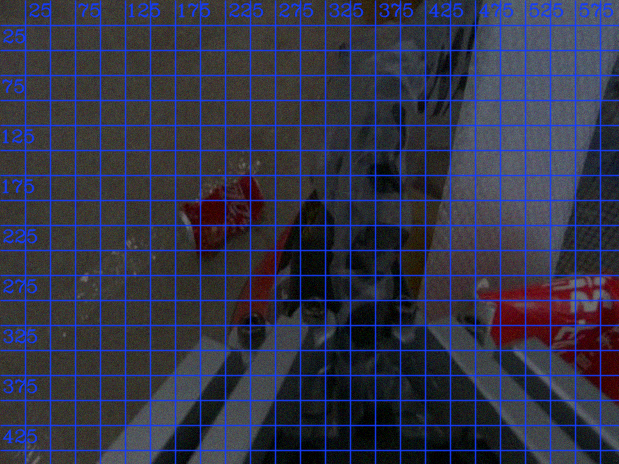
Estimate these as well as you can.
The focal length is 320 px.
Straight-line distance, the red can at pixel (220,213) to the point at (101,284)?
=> 172 millimetres or so.
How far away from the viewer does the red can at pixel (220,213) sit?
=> Looks like 471 millimetres.
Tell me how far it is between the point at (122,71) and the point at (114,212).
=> Around 212 millimetres, point to point.
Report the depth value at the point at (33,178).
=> Maybe 441 millimetres.
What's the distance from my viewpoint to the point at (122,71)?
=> It's about 546 millimetres away.
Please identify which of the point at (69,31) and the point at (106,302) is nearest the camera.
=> The point at (106,302), by the look of it.
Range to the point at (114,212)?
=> Around 458 millimetres.
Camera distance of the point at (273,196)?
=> 548 millimetres.
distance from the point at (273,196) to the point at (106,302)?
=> About 273 millimetres apart.
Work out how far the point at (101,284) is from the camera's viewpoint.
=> 421 millimetres from the camera.
